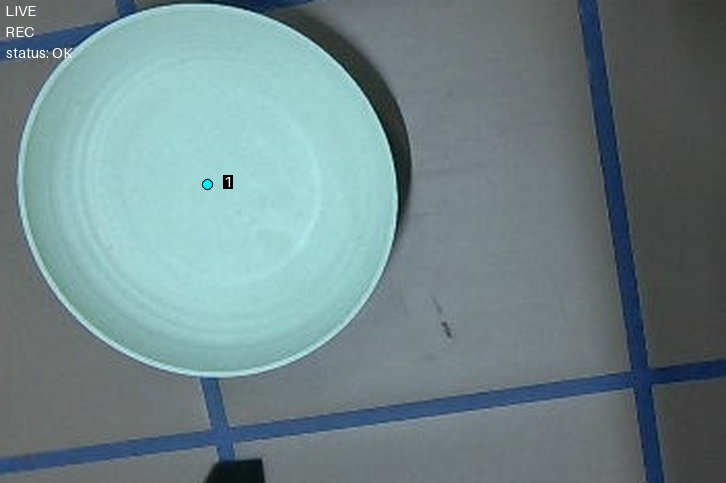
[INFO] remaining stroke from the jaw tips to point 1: 14.4 in.
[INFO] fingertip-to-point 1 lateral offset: Left by 6.4 in.
